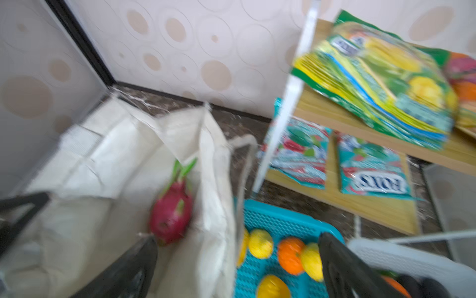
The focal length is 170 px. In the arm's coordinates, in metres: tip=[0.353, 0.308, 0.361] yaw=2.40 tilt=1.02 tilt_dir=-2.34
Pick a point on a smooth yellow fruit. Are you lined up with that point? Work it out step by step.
Smooth yellow fruit: at (311, 262)
Where the gripper would land if lowered vertically: (232, 251)
Gap right in the picture ≈ 0.150 m
Gap up in the picture ≈ -0.014 m
Picture right, in the arm's axes = (cos(yaw), sin(yaw)) = (cos(2.40), sin(2.40)) = (-0.737, 0.675)
Picture up, in the arm's axes = (-sin(yaw), cos(yaw)) = (-0.675, -0.737)
Move = gap right × picture right + gap up × picture up = 0.150 × (-0.737, 0.675) + (-0.014) × (-0.675, -0.737) = (-0.101, 0.112) m
New position = tip + move = (0.353, 0.308) + (-0.101, 0.112) = (0.252, 0.420) m
Distance to move = √((-0.101)² + 0.112²) = 0.151 m
Lined up (within 0.02 m)? 0.151 ≥ 0.02, so no
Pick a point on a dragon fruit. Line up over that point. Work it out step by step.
Dragon fruit: at (171, 214)
Where the gripper would land if lowered vertically: (232, 251)
Gap right in the picture ≈ -0.126 m
Gap up in the picture ≈ 0.066 m
Picture right, in the arm's axes = (cos(yaw), sin(yaw)) = (cos(2.40), sin(2.40)) = (-0.737, 0.675)
Picture up, in the arm's axes = (-sin(yaw), cos(yaw)) = (-0.675, -0.737)
Move = gap right × picture right + gap up × picture up = -0.126 × (-0.737, 0.675) + 0.066 × (-0.675, -0.737) = (0.048, -0.134) m
New position = tip + move = (0.353, 0.308) + (0.048, -0.134) = (0.401, 0.174) m
Distance to move = √(0.048² + (-0.134)²) = 0.142 m
Lined up to begin with (within 0.02 m)? 0.142 ≥ 0.02, so no
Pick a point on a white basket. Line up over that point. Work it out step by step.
White basket: at (387, 256)
Where the gripper would land if lowered vertically: (232, 251)
Gap right in the picture ≈ 0.317 m
Gap up in the picture ≈ -0.008 m
Picture right, in the arm's axes = (cos(yaw), sin(yaw)) = (cos(2.40), sin(2.40)) = (-0.737, 0.675)
Picture up, in the arm's axes = (-sin(yaw), cos(yaw)) = (-0.675, -0.737)
Move = gap right × picture right + gap up × picture up = 0.317 × (-0.737, 0.675) + (-0.008) × (-0.675, -0.737) = (-0.228, 0.220) m
New position = tip + move = (0.353, 0.308) + (-0.228, 0.220) = (0.125, 0.528) m
Distance to move = √((-0.228)² + 0.220²) = 0.317 m
Lined up to begin with (within 0.02 m)? 0.317 ≥ 0.02, so no
